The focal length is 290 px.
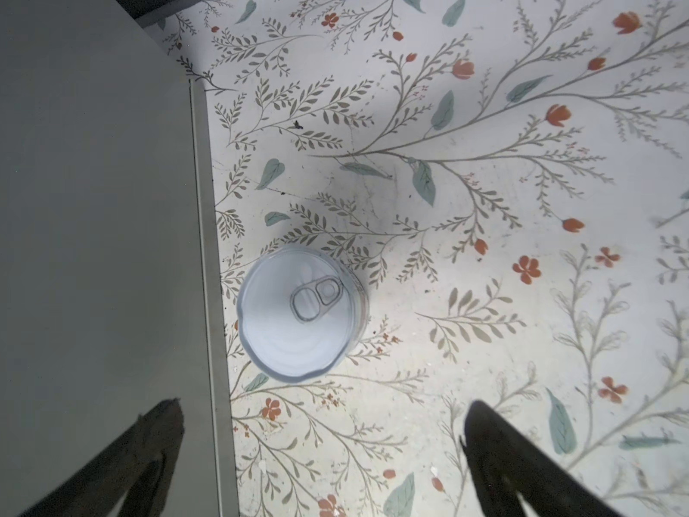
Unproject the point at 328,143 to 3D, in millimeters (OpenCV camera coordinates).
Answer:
(-15, -93, 247)

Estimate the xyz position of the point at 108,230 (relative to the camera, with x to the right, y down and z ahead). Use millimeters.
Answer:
(-136, -15, 157)

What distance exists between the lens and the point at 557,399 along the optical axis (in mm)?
194

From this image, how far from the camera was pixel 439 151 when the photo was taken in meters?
0.23

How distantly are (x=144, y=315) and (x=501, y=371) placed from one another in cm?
23.2

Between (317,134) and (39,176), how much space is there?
184mm

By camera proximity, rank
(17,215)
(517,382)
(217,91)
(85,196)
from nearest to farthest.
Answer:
(17,215)
(85,196)
(517,382)
(217,91)

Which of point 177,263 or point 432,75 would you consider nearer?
point 177,263

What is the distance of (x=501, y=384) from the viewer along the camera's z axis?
201mm

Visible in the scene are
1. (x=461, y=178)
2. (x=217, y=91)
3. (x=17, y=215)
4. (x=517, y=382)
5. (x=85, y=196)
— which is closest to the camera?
(x=17, y=215)

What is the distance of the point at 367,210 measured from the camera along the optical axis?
0.23m

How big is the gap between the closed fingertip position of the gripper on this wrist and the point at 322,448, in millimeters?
147

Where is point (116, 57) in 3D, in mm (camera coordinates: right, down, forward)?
(-154, -128, 182)

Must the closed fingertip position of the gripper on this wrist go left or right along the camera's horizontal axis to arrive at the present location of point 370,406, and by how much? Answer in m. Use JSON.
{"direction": "right", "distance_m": 0.026}

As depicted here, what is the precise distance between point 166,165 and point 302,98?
12.8 cm

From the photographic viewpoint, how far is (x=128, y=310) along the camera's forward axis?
16.2 cm

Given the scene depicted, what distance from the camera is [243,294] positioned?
17.8 centimetres

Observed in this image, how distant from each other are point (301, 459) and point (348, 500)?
0.135 ft

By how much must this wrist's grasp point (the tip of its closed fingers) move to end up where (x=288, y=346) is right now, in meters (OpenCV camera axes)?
(-0.025, 0.000, 0.075)

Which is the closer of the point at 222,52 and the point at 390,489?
the point at 390,489

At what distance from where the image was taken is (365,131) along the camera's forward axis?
9.52 inches

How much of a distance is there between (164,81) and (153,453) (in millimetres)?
259

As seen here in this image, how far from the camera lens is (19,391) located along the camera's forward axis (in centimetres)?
10.8

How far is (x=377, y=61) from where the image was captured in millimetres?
248

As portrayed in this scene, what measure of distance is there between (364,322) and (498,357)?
9.2cm

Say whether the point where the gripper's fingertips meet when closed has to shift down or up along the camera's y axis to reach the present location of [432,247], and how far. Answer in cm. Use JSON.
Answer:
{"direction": "up", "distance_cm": 5.6}
